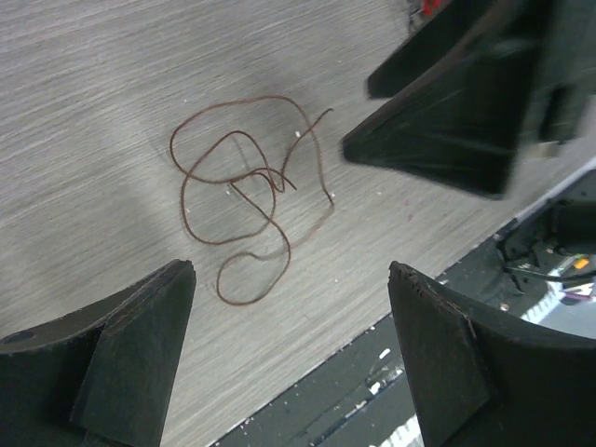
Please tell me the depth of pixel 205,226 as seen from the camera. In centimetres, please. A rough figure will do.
29 cm
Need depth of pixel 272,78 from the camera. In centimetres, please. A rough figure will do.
31 cm
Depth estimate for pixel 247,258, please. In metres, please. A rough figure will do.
0.30 m
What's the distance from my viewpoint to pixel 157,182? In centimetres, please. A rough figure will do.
28 cm
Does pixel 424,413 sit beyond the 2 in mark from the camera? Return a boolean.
true
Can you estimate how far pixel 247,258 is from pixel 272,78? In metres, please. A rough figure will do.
0.15 m
